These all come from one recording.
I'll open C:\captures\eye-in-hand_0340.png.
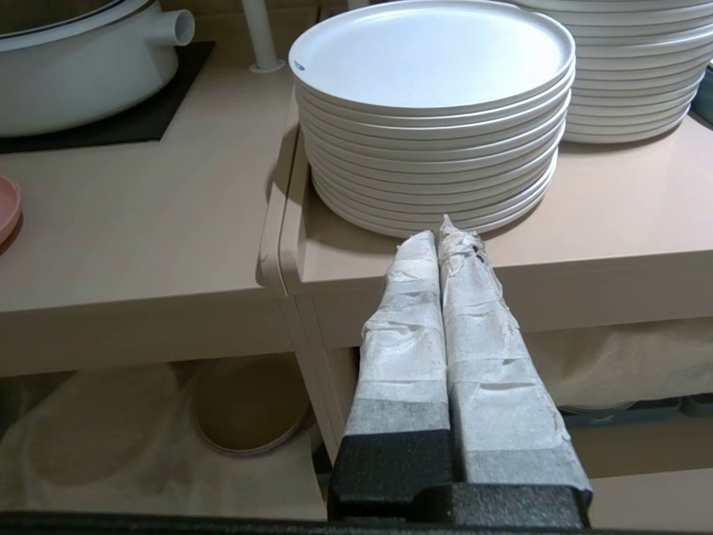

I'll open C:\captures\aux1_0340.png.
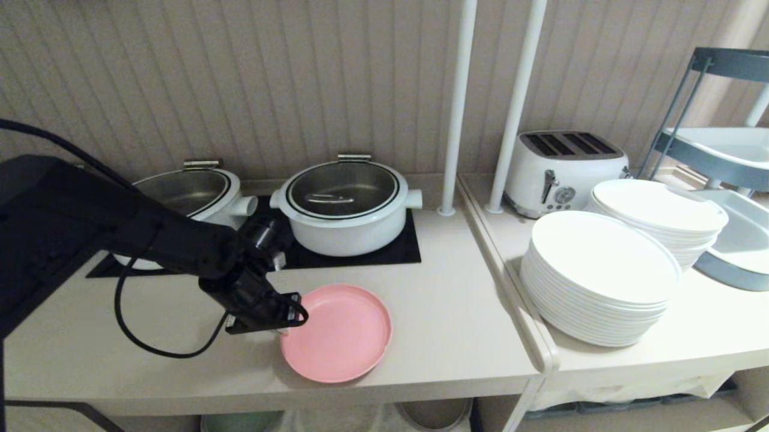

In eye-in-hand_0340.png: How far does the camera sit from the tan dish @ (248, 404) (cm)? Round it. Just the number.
73
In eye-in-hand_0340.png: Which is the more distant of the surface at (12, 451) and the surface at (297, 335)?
surface at (12, 451)
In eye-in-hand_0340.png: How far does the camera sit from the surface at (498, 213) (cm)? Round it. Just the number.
36
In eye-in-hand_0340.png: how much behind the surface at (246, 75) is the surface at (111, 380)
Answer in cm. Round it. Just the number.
13
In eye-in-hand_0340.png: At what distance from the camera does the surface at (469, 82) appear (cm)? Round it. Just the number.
32
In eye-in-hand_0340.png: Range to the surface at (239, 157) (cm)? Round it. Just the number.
50
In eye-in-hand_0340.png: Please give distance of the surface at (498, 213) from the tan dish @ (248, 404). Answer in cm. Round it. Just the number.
52
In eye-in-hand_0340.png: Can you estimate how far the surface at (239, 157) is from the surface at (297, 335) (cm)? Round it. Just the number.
21
